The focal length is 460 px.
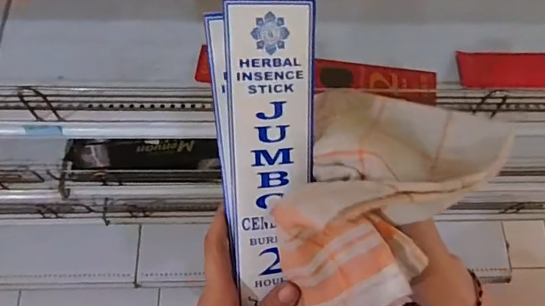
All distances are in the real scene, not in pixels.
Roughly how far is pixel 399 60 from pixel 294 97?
404 mm

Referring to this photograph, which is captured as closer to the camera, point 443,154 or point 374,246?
point 374,246

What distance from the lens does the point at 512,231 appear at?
1.43 meters

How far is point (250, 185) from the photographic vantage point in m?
0.30

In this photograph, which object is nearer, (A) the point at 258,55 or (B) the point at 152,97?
(A) the point at 258,55

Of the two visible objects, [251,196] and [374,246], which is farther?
[251,196]

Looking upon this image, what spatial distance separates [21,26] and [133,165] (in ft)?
0.83

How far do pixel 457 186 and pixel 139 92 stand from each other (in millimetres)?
441

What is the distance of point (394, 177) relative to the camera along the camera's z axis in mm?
279

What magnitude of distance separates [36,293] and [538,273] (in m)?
1.56

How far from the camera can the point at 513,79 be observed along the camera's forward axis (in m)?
0.59

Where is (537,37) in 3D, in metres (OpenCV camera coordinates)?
(0.373, -0.162, 0.634)

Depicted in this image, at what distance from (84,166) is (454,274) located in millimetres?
641

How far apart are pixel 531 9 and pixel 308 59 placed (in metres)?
0.50

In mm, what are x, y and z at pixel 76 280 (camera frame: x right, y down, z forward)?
(-600, 393, 1422)

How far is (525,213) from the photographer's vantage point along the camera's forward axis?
0.99m

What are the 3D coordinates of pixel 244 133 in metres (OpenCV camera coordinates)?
(-0.017, -0.012, 0.289)

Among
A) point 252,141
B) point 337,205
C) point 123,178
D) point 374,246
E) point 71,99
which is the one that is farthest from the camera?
point 123,178

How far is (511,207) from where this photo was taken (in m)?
0.99

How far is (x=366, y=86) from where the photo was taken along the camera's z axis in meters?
0.58

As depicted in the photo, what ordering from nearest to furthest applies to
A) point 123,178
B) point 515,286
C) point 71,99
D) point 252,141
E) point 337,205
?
1. point 337,205
2. point 252,141
3. point 71,99
4. point 123,178
5. point 515,286

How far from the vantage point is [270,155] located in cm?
29.6

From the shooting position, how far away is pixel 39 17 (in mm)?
635
